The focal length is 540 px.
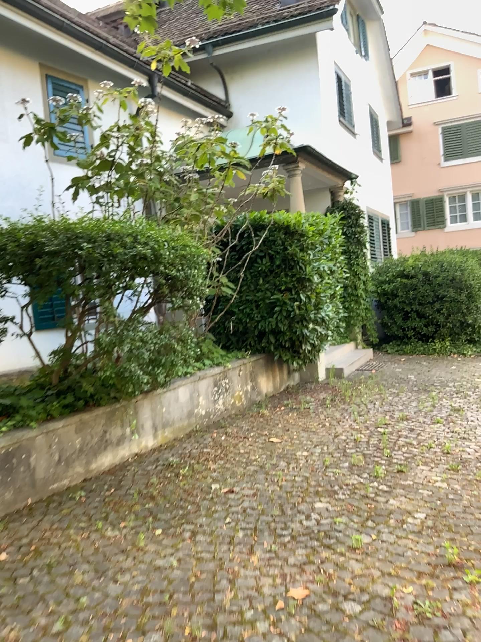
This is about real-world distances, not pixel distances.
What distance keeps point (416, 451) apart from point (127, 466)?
236 centimetres

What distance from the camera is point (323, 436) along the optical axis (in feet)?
16.2

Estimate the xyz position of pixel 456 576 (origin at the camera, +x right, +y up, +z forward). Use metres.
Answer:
(1.01, -1.22, 2.49)

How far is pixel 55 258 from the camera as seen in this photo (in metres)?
3.71

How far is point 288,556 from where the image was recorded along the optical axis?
273cm

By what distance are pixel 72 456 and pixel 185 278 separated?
5.37 feet

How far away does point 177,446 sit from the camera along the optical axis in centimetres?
478

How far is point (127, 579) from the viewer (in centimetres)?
256

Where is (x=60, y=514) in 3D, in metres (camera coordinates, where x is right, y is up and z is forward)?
(-1.13, -1.26, 3.37)

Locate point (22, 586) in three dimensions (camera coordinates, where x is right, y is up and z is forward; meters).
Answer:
(-1.01, -1.27, 2.50)

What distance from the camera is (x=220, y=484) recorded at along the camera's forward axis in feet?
12.6

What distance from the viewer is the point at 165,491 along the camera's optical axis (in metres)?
3.72

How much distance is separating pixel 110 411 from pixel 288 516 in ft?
6.08

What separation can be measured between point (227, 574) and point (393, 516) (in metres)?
1.16

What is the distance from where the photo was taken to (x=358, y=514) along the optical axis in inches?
128

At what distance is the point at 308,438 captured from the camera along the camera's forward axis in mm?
4887

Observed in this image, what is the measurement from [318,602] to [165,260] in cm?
263
